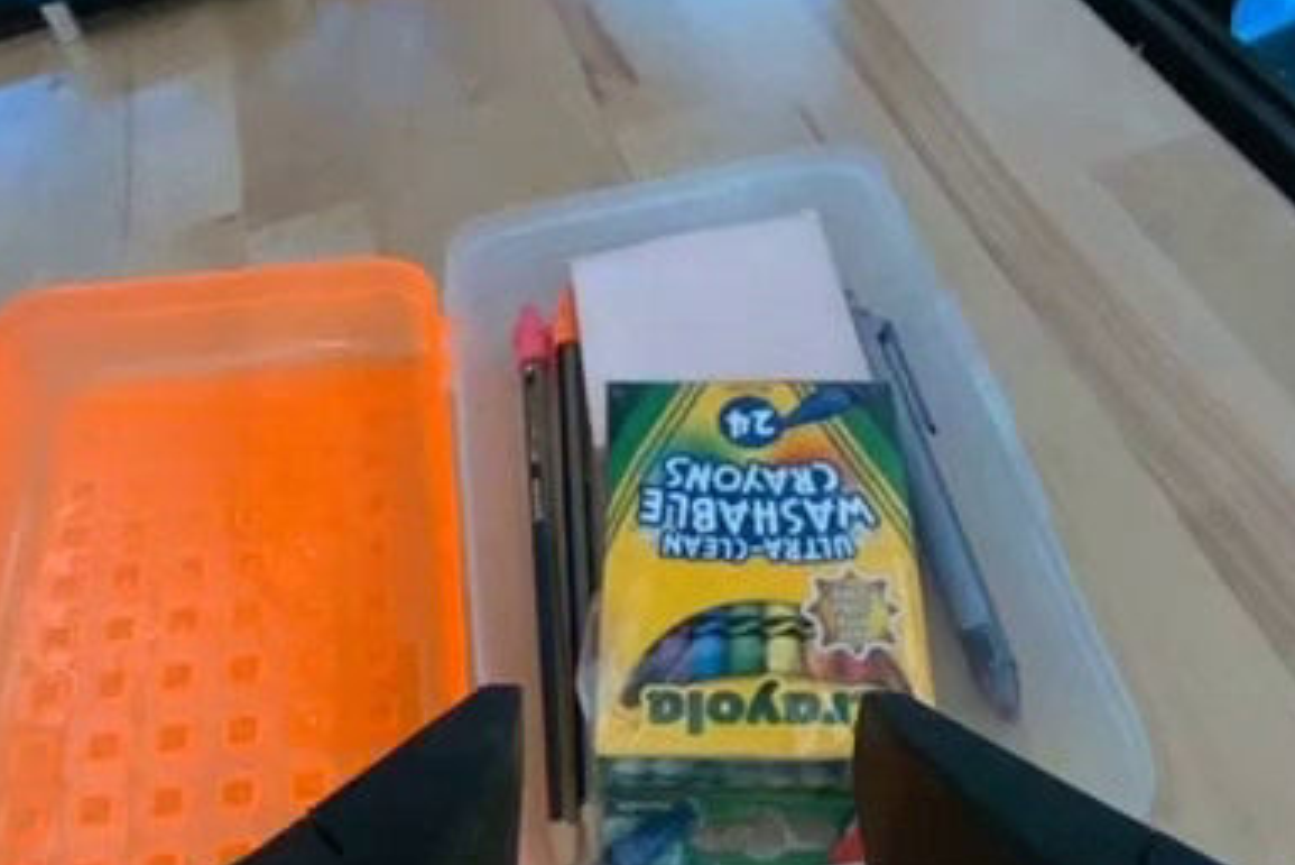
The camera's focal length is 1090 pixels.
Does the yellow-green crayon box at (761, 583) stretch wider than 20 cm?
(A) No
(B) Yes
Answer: (A) No
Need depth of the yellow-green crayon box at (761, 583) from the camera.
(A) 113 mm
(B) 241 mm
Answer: (B) 241 mm
